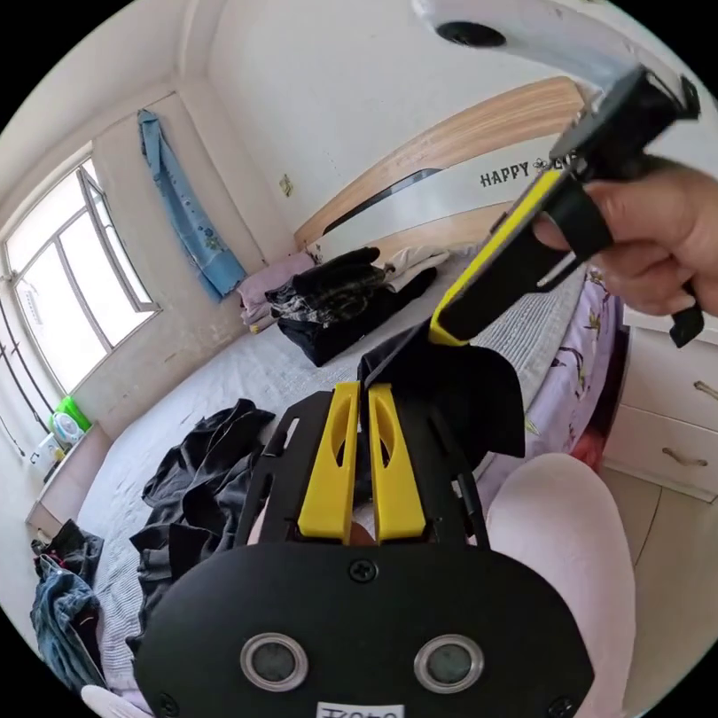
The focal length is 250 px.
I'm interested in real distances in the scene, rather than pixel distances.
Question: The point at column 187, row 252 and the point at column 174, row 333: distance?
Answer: Approximately 2.7 ft

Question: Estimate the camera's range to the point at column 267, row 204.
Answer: Approximately 7.4 ft

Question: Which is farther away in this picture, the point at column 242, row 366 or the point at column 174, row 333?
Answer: The point at column 174, row 333

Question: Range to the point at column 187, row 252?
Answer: Approximately 6.6 ft

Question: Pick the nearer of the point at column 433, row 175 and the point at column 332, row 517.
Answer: The point at column 332, row 517

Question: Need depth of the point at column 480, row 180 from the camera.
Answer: Approximately 2.5 ft

